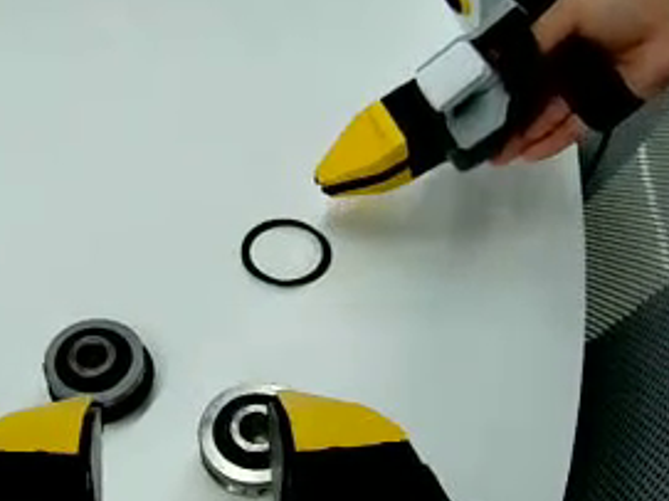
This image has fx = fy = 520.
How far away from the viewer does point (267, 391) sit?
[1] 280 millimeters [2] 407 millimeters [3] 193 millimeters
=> 3
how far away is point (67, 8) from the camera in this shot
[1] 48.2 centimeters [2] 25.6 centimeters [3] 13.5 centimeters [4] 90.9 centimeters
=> 1
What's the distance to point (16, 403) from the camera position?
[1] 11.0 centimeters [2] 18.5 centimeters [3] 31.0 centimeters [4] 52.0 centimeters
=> 2
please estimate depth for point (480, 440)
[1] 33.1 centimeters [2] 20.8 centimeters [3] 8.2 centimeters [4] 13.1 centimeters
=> 2
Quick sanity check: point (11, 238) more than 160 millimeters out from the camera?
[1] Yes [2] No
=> 1
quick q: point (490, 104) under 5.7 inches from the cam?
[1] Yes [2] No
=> 2
